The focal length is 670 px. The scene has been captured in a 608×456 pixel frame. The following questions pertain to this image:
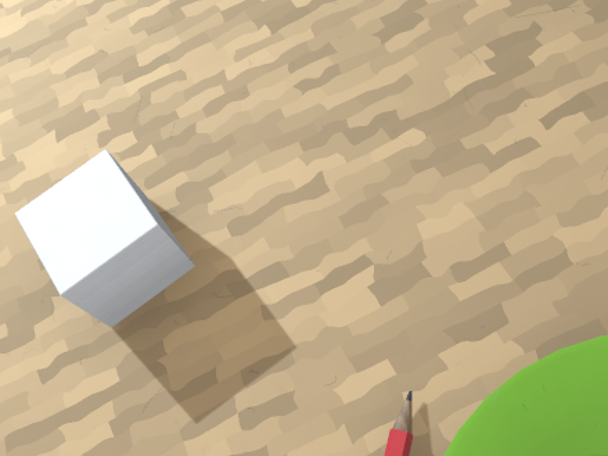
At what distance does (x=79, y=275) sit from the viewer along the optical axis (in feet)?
0.944

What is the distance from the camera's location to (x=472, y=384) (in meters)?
0.291

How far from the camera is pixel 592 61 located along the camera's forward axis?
0.346 m

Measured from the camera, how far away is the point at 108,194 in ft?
0.992

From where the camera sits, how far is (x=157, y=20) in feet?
1.353

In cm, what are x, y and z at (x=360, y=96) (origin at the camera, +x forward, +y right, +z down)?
(36.2, 3.1, -7.1)

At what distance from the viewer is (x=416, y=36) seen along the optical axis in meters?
0.372

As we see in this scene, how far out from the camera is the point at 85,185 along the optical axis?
307mm

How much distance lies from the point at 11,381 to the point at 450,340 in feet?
0.708

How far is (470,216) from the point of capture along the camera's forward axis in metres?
0.323

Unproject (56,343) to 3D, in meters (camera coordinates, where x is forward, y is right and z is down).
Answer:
(0.334, -0.126, 0.058)
